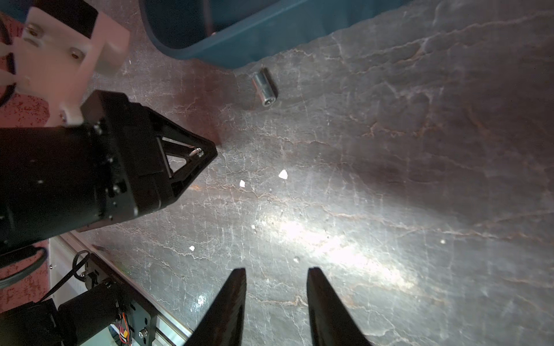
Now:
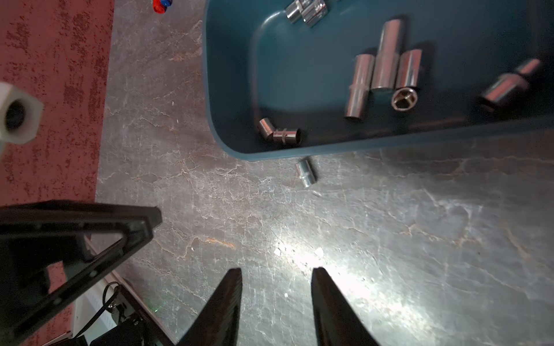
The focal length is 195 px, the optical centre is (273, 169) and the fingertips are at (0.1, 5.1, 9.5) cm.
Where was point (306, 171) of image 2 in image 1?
[263, 84]
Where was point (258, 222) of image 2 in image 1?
[221, 156]
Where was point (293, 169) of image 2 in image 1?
[252, 89]
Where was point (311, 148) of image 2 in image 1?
[247, 19]
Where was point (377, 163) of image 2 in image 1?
[337, 63]
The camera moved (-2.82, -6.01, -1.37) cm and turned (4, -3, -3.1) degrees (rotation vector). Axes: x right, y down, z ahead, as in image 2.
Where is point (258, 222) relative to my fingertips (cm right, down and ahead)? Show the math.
Match in image 1: (221, 156)
Lens distortion: small, but non-square pixels can throw off triangulation
Estimated depth ≈ 23.2 cm
Right of the camera ≈ -1.7 cm
Down from the camera ≈ 5.9 cm
Offset = (right, down, depth) - fingertips = (-1.7, 5.9, 23.2) - (0.1, 5.1, 9.5) = (-1.8, 0.8, 13.7) cm
Between the fingers? no
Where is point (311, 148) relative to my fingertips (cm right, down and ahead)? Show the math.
Match in image 1: (247, 19)
Lens distortion: small
Corrected for the turn = (247, 19) rotated by (-4, 3, 3.1) degrees = (266, 39)
Parallax in y = 39 - 148 = -109 px
Pixels from centre = 39 - 169 = -130 px
Depth = (focal length · move down - pixels from centre · move ahead) / parallax = (195 · (-6.01) - (-130) · (-1.37)) / (-109) = (-1171.95 - 178.1) / (-109) = -1350.05 / (-109) = 12.4 cm
Right of the camera = (x - centre x) · depth / focal length = (311 - 273) · 12.4 / 195 = 2.4 cm
Down from the camera = (y - centre y) · depth / focal length = (148 - 169) · 12.4 / 195 = -1.3 cm
Offset = (right, down, depth) - fingertips = (2.4, -1.3, 12.4) - (0.1, 5.1, 9.5) = (2.3, -6.4, 2.9) cm
Between the fingers? no
